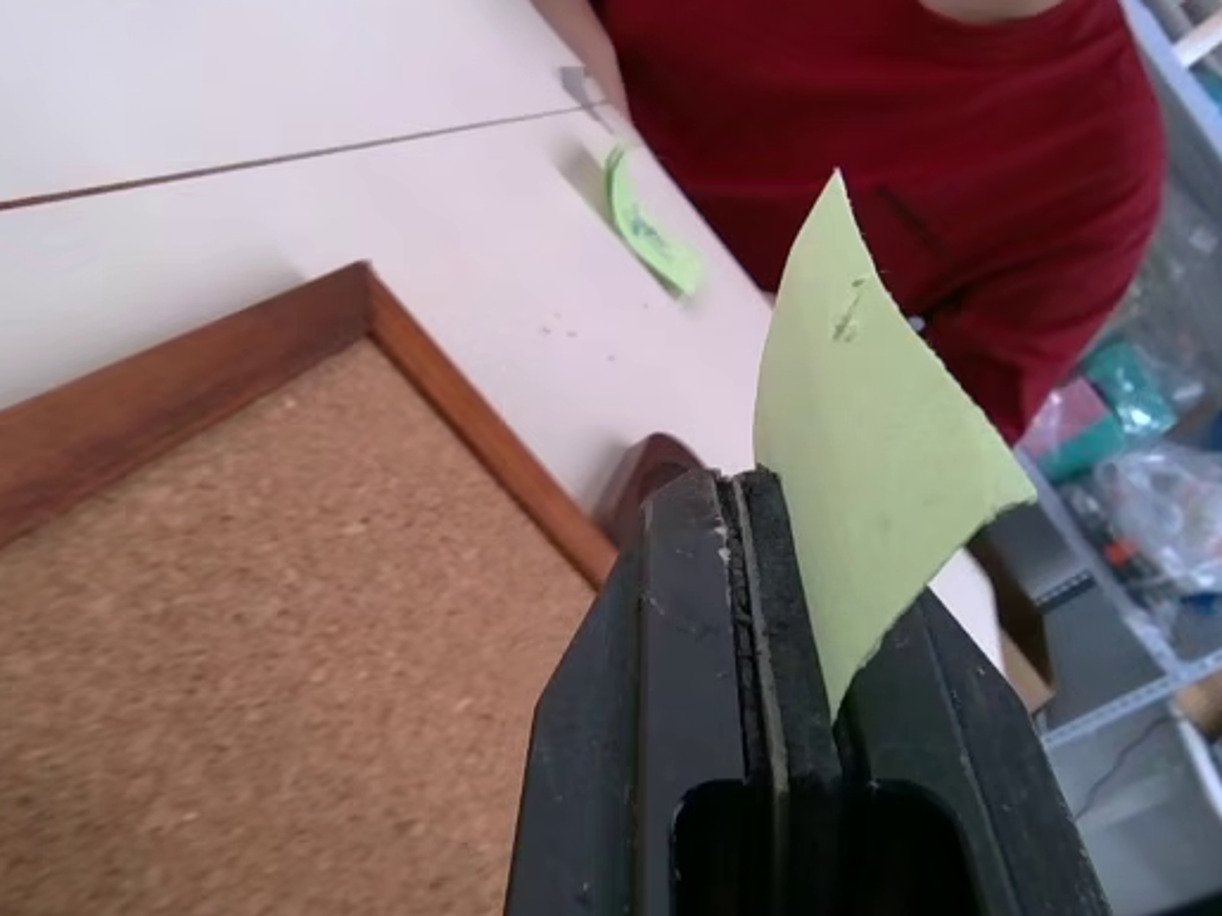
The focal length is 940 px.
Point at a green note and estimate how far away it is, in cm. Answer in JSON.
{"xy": [670, 259], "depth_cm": 49.8}
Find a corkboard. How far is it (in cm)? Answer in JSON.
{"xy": [217, 720], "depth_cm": 14.5}
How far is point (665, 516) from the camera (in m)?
0.081
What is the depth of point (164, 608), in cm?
14.9
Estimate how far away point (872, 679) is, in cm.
6.5
